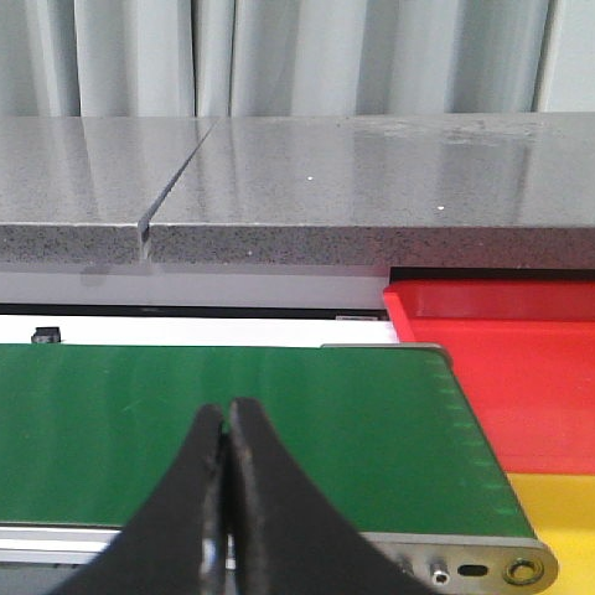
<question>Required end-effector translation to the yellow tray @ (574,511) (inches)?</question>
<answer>right by 7.3 in; down by 6.3 in; forward by 6.7 in</answer>
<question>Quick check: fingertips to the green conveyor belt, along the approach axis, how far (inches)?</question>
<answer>approx. 6.6 in</answer>
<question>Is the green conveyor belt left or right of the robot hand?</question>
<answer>left</answer>
